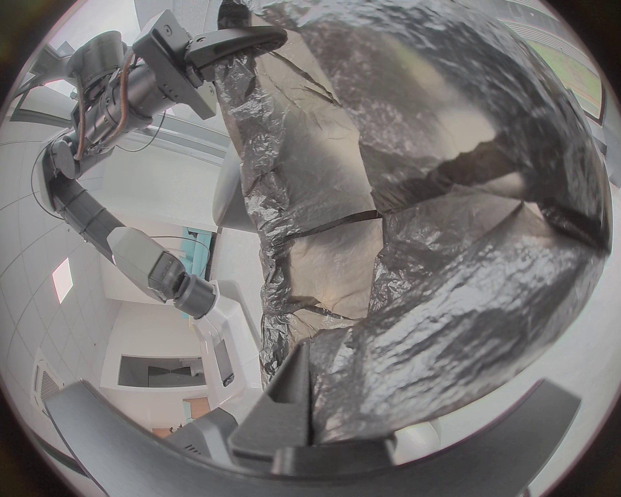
Let me know the depth of the spot at pixel (169, 254). Roughly is fine.
0.27m.
Give the depth of the spot at pixel (177, 301) relative to the camera. Roughly is fine.
0.27m.
